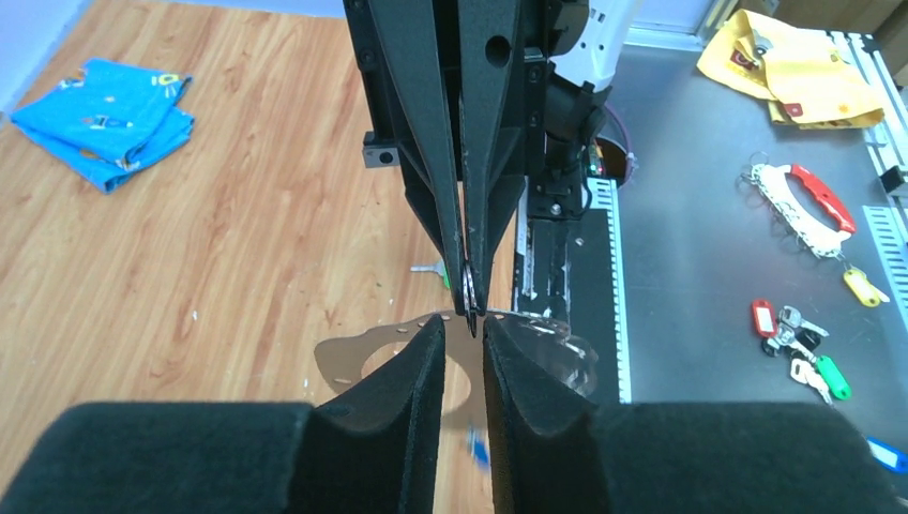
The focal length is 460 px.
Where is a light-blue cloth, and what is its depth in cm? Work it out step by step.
Position in the image: (108, 122)
Edges: (58, 157), (176, 74)
Apparent size = sqrt((176 - 58)**2 + (157 - 74)**2) = 144 px
True size ~ 18.8 cm
Depth = focal length * true size / apparent size = 460 * 18.8 / 144 = 60.1 cm
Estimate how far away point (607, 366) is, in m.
0.506
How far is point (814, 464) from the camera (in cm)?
3.2
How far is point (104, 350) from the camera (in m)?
0.492
